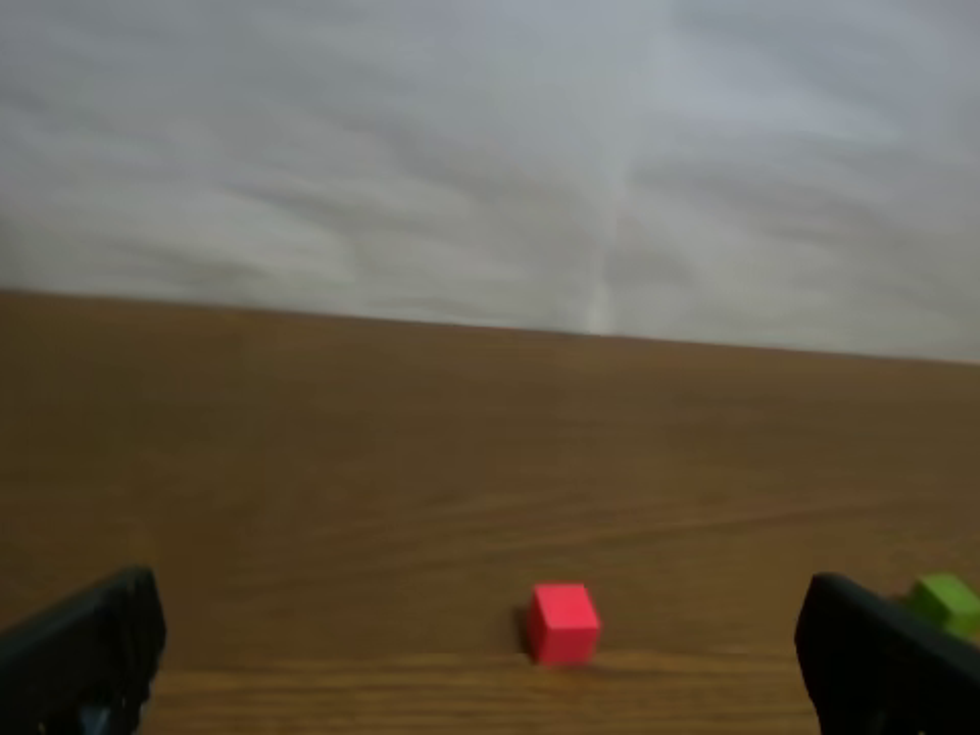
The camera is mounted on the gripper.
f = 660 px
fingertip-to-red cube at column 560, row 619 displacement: 1.2 inches to the right / 6.6 inches down / 6.1 inches forward
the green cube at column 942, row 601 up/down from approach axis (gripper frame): 8.0 inches down
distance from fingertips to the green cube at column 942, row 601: 15.2 inches
